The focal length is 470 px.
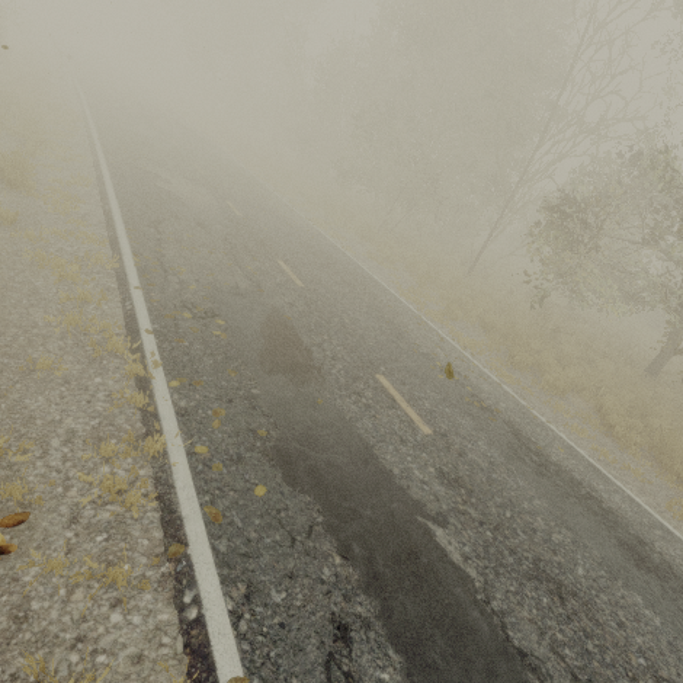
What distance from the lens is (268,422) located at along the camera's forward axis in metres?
5.83

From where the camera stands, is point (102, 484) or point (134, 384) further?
point (134, 384)

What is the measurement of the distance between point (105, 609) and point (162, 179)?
45.6 ft

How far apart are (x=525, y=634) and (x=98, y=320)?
6488mm

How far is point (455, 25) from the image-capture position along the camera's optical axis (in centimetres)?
2024

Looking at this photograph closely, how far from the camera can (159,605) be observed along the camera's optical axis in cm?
364

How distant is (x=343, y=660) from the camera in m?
3.64

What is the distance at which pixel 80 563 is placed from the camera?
12.2ft

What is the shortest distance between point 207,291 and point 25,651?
620 cm

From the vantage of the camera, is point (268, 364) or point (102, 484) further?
point (268, 364)

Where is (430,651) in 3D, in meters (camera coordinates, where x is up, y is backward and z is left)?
(-2.55, -3.94, -0.74)

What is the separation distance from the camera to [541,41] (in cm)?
2193

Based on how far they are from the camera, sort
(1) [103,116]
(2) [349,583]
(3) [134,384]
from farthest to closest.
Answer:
1. (1) [103,116]
2. (3) [134,384]
3. (2) [349,583]

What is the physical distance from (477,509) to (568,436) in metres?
4.70

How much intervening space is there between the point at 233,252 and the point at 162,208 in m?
2.77

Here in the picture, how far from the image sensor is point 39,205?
32.0ft

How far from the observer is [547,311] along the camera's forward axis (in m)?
18.1

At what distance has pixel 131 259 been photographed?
28.5ft

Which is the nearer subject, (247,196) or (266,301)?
(266,301)

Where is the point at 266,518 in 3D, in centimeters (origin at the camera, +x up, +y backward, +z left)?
(-169, -455, 72)

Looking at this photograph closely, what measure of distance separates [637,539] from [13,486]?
7.55 metres

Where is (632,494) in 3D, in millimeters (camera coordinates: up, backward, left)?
(-2552, -7963, -4896)

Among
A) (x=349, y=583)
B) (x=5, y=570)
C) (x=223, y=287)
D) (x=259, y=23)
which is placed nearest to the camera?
(x=5, y=570)
